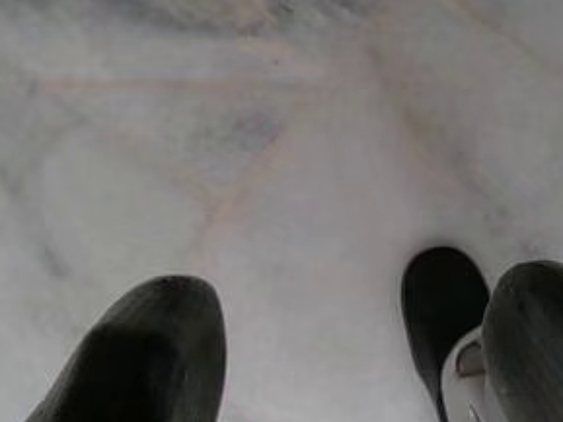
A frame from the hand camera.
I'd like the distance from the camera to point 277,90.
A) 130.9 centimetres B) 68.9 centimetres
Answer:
B
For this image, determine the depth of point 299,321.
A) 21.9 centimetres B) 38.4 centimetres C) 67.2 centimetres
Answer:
C
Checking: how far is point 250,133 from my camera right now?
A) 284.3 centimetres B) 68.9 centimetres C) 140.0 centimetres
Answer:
B
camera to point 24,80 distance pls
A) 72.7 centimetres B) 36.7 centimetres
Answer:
A
